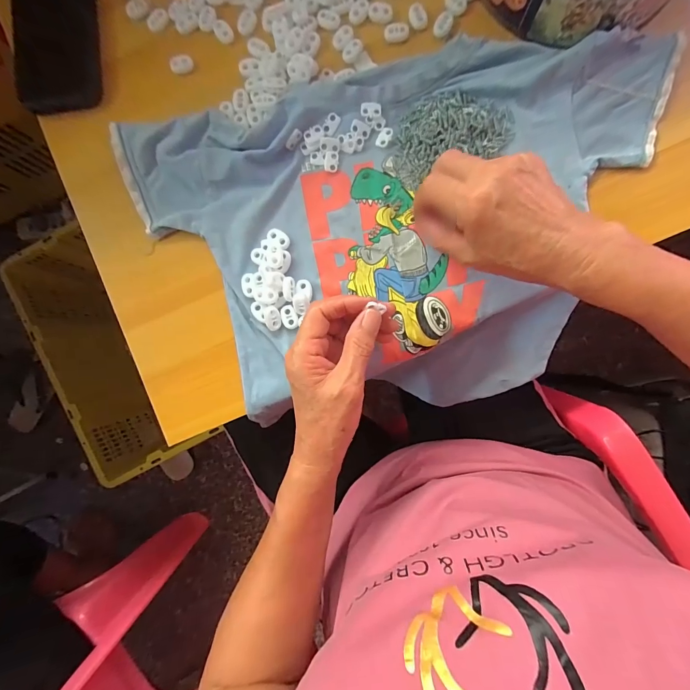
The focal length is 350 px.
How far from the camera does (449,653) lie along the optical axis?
0.171 metres

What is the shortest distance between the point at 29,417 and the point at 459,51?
3.816 ft

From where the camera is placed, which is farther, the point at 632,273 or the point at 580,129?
the point at 580,129

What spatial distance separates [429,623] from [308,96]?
1.323ft

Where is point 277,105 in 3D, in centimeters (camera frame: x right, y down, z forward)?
(-6.1, -21.8, 31.6)

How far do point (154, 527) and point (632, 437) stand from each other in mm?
1009

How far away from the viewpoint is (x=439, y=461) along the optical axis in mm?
364

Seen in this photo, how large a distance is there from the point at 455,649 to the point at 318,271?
283 millimetres

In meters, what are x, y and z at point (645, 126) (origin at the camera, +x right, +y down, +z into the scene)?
(0.267, -0.194, 0.309)

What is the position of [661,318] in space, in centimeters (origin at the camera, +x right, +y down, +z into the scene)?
(21.2, -1.8, 23.3)

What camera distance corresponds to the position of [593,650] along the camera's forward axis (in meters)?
0.158

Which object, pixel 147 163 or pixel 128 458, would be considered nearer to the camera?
pixel 147 163

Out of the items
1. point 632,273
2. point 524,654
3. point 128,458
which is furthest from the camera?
point 128,458

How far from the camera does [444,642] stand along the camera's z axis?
0.176 metres

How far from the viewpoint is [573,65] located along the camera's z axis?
0.300 meters

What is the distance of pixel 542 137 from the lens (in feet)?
1.032

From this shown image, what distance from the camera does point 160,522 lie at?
2.912 feet

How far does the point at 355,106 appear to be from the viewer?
31.7cm

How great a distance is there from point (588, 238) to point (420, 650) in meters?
0.264

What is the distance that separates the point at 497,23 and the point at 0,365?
117.5 centimetres

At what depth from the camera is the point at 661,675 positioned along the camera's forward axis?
0.467 ft

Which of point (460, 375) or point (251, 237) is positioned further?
point (460, 375)

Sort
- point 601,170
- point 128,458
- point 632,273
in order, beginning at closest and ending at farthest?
point 632,273, point 601,170, point 128,458
